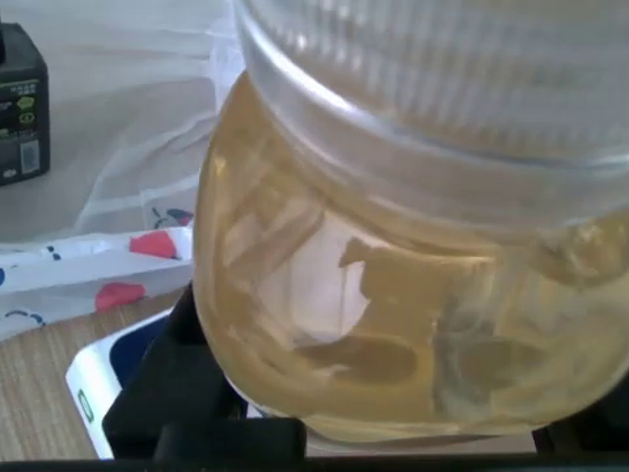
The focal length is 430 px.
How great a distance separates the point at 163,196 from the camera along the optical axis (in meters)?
0.34

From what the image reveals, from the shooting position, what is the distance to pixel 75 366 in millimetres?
226

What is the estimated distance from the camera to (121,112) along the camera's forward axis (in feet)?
1.07

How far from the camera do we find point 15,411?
0.784ft

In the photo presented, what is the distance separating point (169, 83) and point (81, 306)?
0.19 metres

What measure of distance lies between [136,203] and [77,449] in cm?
16.4

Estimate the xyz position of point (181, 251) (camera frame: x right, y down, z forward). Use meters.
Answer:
(-0.069, 0.008, 0.228)

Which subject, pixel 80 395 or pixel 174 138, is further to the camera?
pixel 174 138

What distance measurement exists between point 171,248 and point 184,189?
136mm

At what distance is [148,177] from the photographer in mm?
340

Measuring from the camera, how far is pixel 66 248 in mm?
199

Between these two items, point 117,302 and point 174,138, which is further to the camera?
point 174,138

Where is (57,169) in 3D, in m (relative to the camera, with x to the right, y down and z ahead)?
(-0.177, -0.046, 0.304)

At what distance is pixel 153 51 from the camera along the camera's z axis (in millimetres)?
318

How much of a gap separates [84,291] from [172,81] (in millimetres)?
185

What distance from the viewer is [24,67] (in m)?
0.23

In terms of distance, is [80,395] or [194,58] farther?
[194,58]

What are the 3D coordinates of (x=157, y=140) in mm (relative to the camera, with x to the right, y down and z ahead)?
(-125, -76, 350)

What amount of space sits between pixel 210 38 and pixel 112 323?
22.3 cm

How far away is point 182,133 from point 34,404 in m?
0.22

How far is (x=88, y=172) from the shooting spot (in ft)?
1.02
